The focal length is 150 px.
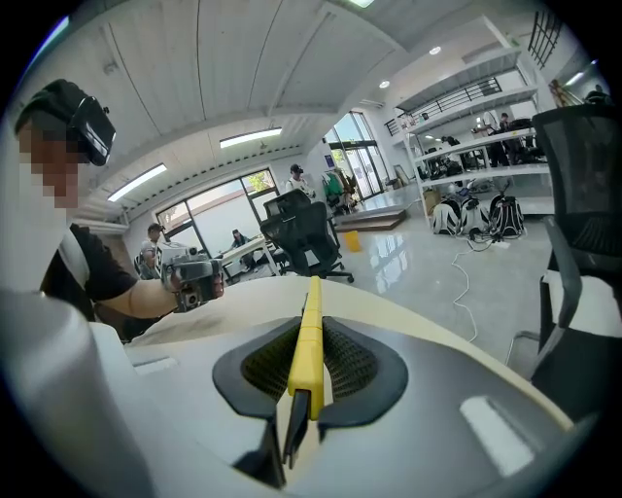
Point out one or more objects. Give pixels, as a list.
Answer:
- knife (309, 326)

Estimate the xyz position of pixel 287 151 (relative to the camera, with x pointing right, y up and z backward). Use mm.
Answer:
(-785, 2948, -4058)

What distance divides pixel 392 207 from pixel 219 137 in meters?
3.88

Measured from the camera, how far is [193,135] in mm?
1562

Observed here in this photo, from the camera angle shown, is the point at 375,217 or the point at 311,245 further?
the point at 375,217

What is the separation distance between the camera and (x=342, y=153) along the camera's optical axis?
494.7cm

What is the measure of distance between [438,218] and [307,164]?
4.18m

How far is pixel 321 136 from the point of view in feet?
11.29

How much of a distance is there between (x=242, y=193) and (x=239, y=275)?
2.37m

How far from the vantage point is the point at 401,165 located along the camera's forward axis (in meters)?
5.95

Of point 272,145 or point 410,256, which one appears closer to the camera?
point 410,256

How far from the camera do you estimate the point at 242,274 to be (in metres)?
3.57

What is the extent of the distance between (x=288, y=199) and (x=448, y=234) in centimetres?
199.3

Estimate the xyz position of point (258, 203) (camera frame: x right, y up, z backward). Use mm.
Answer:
(-1629, 1265, -4143)

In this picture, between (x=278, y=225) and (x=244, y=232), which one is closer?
(x=278, y=225)

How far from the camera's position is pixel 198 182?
120.15 inches

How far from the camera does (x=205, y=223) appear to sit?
3.53m

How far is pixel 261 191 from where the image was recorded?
4157mm
